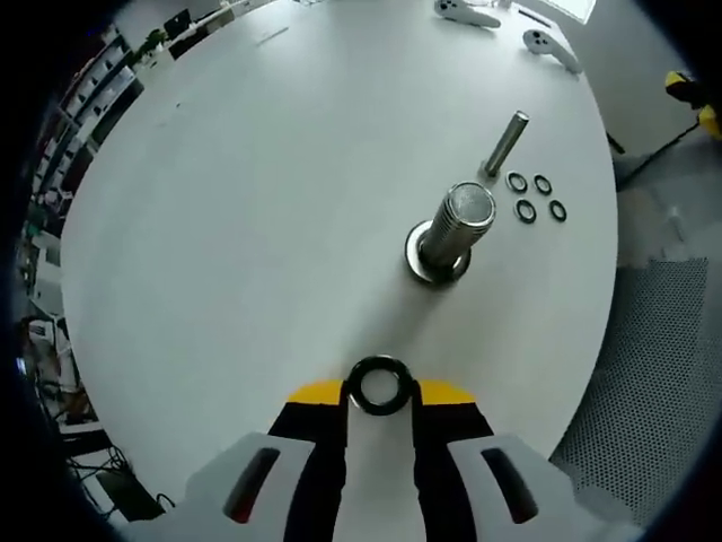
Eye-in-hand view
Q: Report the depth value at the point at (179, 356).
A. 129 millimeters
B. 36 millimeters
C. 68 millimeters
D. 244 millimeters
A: A. 129 millimeters
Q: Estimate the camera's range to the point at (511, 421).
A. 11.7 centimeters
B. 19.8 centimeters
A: A. 11.7 centimeters
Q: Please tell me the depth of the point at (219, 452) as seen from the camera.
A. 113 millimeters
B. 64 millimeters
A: A. 113 millimeters
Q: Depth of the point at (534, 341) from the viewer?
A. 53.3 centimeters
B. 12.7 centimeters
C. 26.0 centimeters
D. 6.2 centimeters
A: B. 12.7 centimeters
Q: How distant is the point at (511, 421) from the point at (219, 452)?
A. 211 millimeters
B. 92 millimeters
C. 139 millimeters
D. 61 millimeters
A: A. 211 millimeters
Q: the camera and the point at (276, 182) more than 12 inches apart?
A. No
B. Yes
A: A. No
